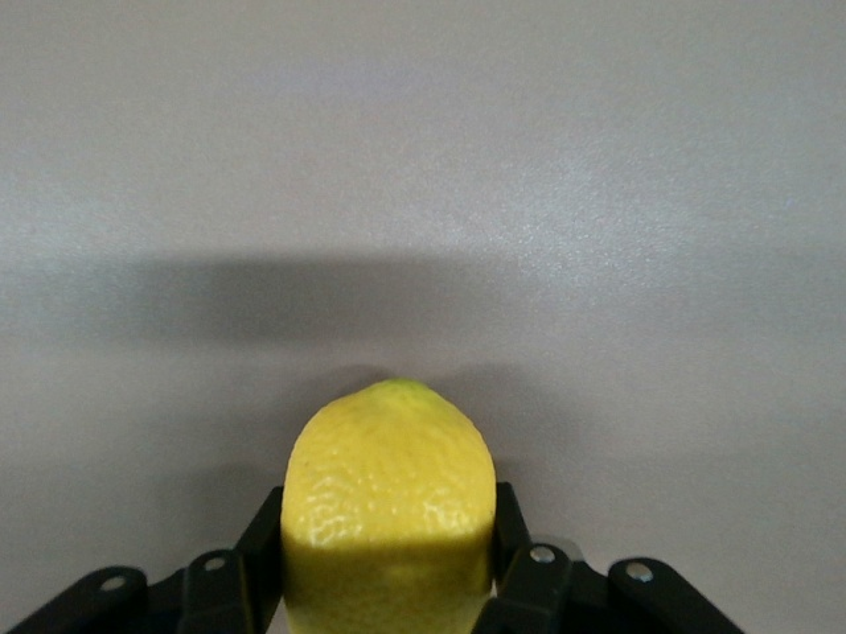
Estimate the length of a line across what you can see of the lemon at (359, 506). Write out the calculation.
Physical size ~ 5.4 cm
Opposite edges: (282, 506), (495, 506)
Apparent size = 495 - 282 = 213 px
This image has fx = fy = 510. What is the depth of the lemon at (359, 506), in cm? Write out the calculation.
Depth = focal length * physical size / apparent size = 510 * 5.4 / 213 = 12.9 cm
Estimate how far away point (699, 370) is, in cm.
17.6
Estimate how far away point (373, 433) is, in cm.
12.9
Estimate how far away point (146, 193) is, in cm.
17.2
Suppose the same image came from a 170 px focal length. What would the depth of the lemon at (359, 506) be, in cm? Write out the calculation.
Depth = focal length * physical size / apparent size = 170 * 5.4 / 213 = 4.3 cm
